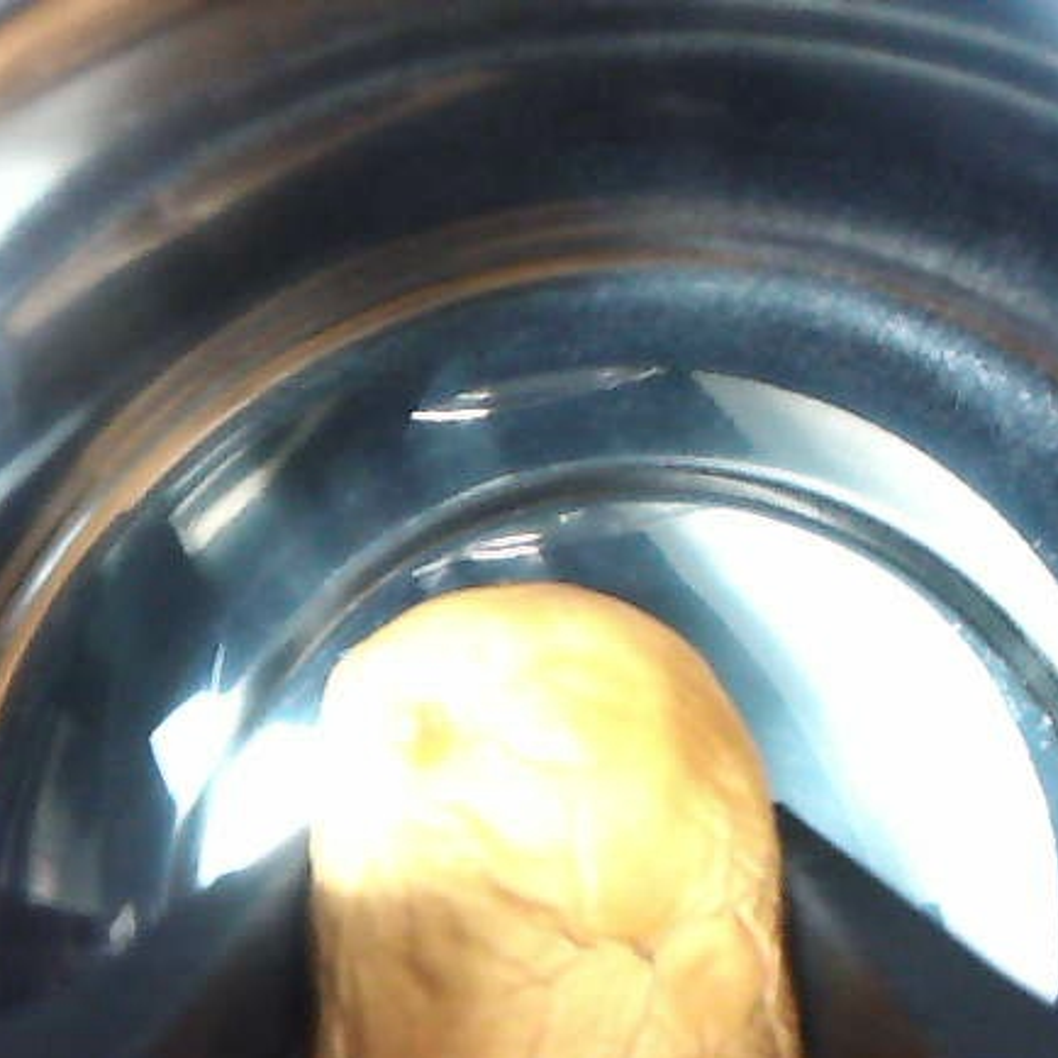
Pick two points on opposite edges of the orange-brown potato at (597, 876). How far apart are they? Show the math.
Real size ≈ 4.4 cm
Edges: (313, 876), (781, 876)
Size in the image = 781 - 313 = 468 px
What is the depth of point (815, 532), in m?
0.159
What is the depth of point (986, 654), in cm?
15.6
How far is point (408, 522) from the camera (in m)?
0.158
